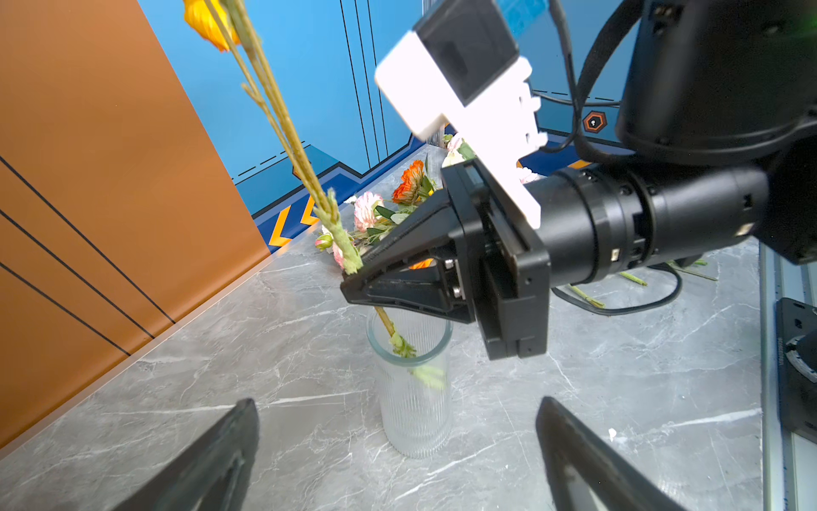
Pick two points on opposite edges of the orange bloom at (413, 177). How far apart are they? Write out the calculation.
Actual span ≈ 8.5 cm
Opposite edges: (400, 203), (422, 162)
Apparent span = √((422 − 400)² + (203 − 162)²) = 47 px
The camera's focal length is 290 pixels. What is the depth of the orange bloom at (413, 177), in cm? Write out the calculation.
Distance = focal length × actual span / apparent span = 290 × 8.5 / 47 = 52.4 cm
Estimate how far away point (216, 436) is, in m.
0.075
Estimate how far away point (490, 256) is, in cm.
13.9
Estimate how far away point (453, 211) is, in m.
0.148
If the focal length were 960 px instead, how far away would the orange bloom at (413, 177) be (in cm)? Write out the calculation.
Distance = focal length × actual span / apparent span = 960 × 8.5 / 47 = 173.6 cm
